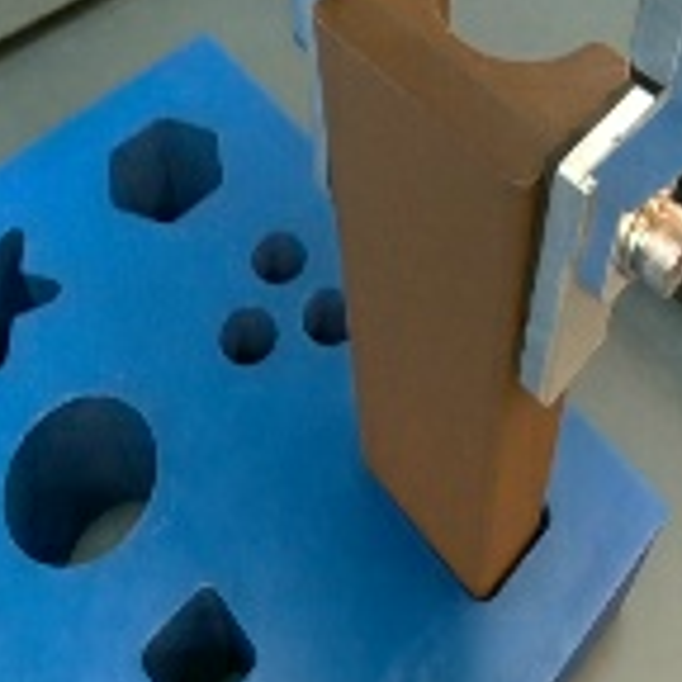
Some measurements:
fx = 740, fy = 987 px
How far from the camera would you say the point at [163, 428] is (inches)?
8.6
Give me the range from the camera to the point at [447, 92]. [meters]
0.118
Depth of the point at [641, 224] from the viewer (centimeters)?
10.7
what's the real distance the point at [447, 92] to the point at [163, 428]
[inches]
5.1
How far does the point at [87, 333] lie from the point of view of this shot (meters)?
0.235
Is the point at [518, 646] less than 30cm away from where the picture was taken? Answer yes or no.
yes
